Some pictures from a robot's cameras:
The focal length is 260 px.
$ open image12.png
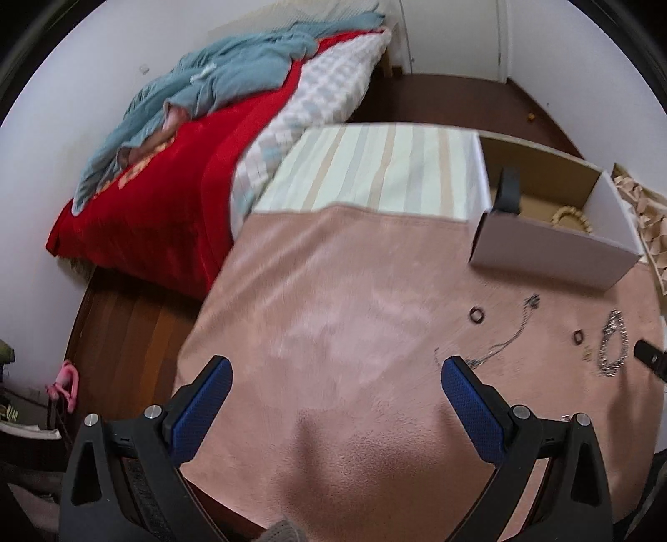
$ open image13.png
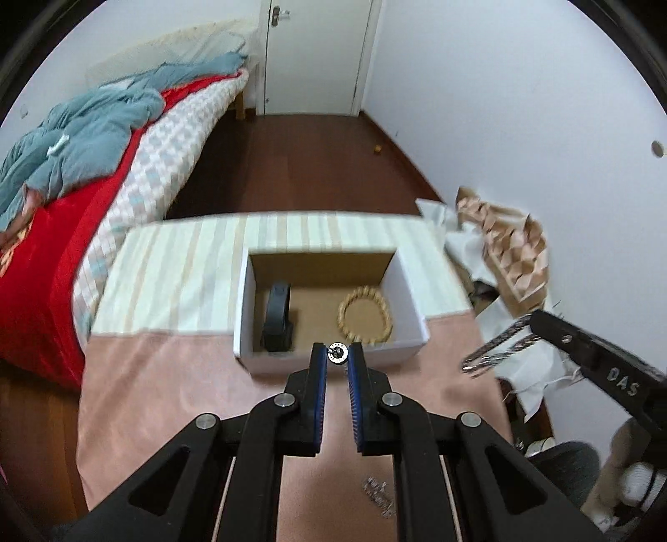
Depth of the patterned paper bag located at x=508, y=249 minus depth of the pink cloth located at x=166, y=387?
46.8 centimetres
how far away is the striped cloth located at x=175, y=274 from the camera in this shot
31.2 centimetres
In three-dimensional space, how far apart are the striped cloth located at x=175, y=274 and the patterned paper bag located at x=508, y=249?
88.3 centimetres
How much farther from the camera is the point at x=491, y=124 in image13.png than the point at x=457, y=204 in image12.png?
48.6 centimetres
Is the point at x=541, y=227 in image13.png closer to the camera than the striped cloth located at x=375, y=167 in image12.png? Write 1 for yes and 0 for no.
0
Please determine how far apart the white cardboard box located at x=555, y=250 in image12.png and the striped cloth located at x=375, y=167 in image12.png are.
22.9 centimetres
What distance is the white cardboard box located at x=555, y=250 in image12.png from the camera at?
14.9 centimetres
